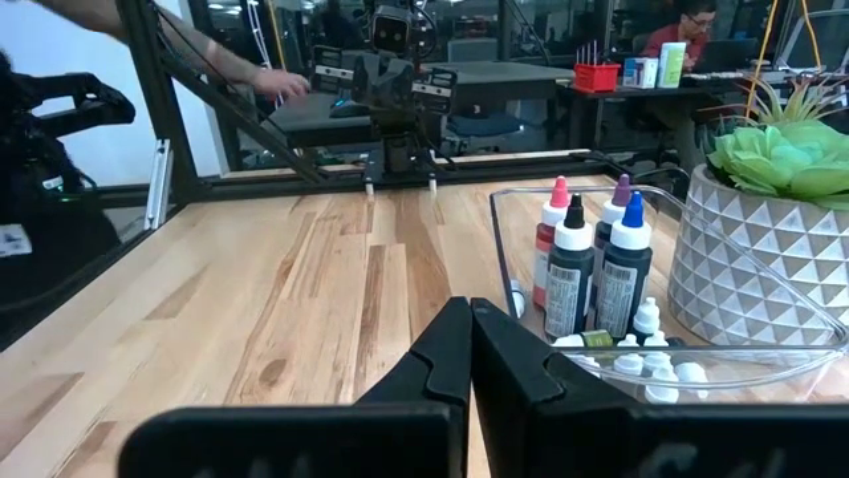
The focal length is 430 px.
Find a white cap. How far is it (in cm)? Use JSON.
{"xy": [646, 318], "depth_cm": 32.6}
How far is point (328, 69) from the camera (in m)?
0.53
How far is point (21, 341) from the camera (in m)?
0.36
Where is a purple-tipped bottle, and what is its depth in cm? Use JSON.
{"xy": [614, 206], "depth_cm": 36.0}
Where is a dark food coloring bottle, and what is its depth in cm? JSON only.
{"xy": [626, 263], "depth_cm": 32.5}
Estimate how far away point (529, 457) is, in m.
0.06
